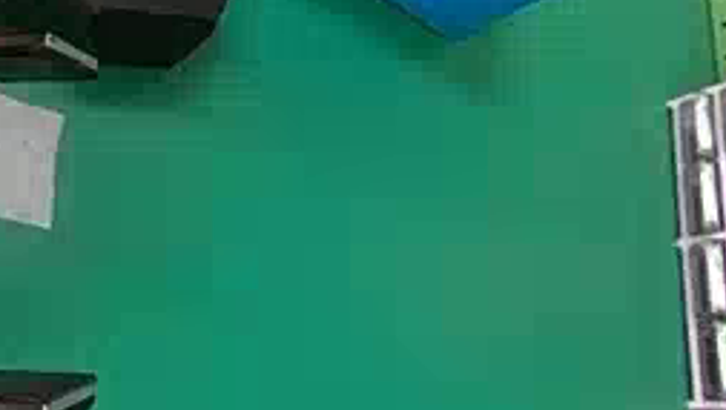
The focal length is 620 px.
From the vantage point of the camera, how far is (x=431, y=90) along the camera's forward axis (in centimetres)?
42.3

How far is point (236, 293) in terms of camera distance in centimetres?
29.7

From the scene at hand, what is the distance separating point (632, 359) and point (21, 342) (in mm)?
478

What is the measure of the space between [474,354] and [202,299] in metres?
0.193

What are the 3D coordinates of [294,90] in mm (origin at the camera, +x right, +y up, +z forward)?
(-38, 63, 346)

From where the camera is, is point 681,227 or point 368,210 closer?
point 368,210

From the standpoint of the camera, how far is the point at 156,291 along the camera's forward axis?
0.271m

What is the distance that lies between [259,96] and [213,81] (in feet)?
0.087

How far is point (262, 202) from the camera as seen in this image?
317mm

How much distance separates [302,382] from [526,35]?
35.2cm

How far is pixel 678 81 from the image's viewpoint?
720 mm

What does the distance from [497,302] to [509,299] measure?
0.043ft

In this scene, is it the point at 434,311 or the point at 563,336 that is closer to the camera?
the point at 434,311

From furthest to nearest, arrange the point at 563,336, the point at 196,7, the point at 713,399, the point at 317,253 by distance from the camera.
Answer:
1. the point at 713,399
2. the point at 563,336
3. the point at 317,253
4. the point at 196,7

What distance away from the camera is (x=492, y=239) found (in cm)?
43.4

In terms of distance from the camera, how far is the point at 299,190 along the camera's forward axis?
33.4 cm

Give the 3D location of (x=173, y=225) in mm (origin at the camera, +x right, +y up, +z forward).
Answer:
(-86, -9, 283)

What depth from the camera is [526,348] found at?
43.6 centimetres

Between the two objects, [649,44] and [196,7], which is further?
[649,44]

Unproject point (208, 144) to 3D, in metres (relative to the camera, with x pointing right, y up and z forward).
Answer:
(-0.075, 0.029, 0.303)

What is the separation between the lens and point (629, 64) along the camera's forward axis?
640 mm

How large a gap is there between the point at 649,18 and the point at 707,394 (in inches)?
16.12

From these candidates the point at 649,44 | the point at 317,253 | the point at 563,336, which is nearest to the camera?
the point at 317,253
